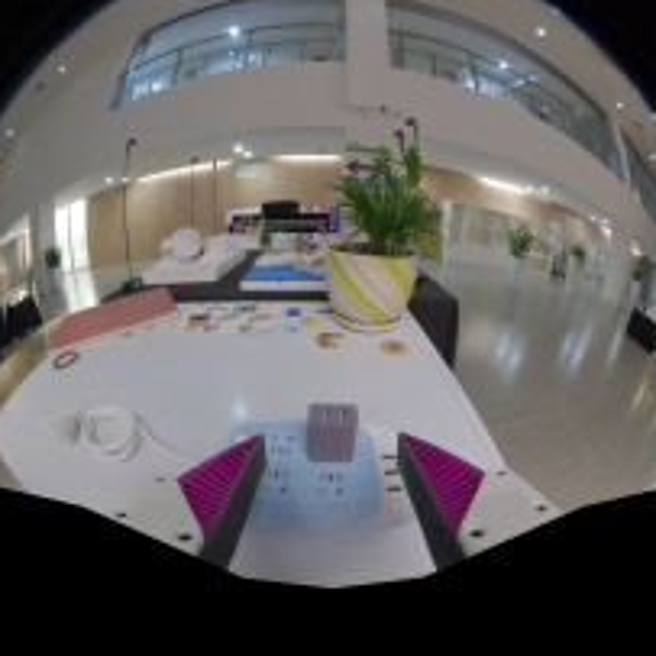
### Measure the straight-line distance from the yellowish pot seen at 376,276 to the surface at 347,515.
14.5 inches

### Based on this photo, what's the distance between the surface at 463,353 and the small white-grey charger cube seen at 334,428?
87.0 inches

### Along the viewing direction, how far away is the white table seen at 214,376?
15.3 inches

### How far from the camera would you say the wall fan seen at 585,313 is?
I can't find the wall fan in this picture.

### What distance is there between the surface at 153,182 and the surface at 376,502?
260.9 inches

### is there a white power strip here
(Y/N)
Y

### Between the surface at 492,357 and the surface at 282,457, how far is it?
91.1 inches

